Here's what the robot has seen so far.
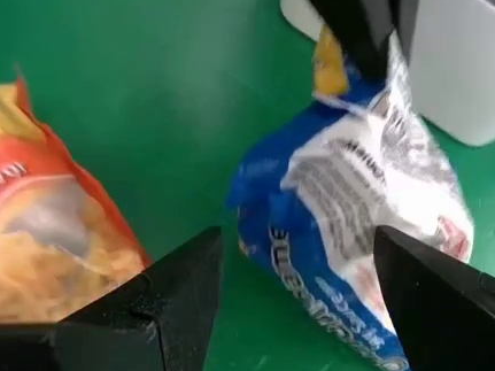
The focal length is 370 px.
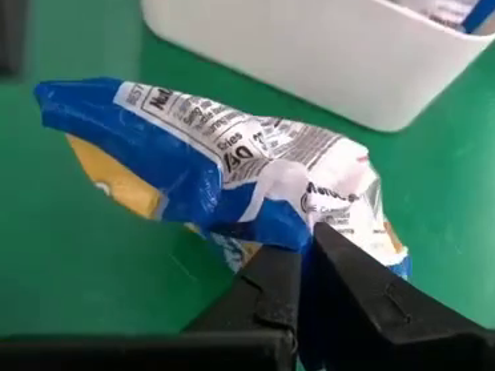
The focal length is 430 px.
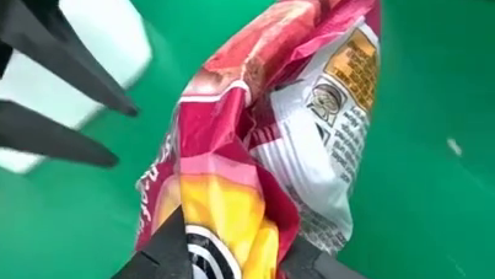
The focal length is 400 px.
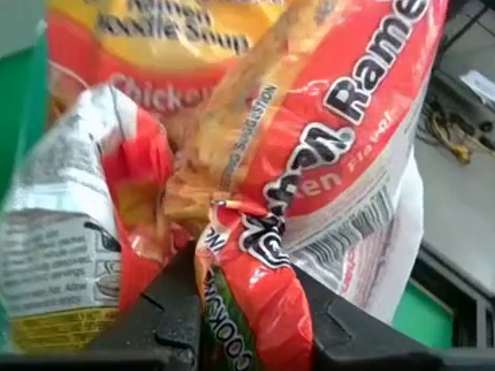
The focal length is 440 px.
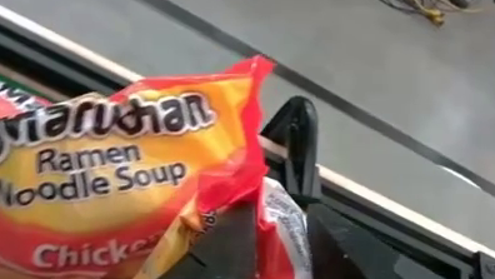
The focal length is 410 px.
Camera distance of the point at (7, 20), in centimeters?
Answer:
Roughly 19.2 cm.
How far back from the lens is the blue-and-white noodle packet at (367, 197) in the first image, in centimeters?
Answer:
Its depth is about 10.5 cm.
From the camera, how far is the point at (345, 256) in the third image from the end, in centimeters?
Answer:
16.3 cm or so.
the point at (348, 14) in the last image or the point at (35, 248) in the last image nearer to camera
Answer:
The point at (35, 248) in the last image is in front.
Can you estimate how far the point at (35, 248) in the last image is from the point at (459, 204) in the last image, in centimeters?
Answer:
Just about 175.1 cm.
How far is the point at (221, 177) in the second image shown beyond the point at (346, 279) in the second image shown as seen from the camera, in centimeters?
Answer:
It's 3.4 cm farther away.
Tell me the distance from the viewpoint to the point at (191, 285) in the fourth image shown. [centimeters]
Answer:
Depth: 7.9 cm.
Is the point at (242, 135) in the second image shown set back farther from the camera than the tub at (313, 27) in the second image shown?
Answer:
No
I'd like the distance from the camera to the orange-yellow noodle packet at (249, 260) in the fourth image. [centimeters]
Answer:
Close to 8.0 cm.
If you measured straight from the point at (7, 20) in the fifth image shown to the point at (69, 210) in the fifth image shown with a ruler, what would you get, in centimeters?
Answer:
Roughly 14.7 cm.
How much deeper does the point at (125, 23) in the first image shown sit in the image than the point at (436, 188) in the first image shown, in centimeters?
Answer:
Something like 9.9 cm.
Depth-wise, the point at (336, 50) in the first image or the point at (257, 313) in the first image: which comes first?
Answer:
That's the point at (336, 50) in the first image.
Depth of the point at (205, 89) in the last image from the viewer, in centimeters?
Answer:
Approximately 9.7 cm.
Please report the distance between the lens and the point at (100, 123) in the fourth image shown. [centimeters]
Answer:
12.3 cm, roughly.
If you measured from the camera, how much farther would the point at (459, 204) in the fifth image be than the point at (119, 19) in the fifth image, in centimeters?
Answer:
I'd say 34.2 cm.
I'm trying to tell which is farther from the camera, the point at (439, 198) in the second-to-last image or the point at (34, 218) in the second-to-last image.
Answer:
The point at (439, 198) in the second-to-last image is farther.
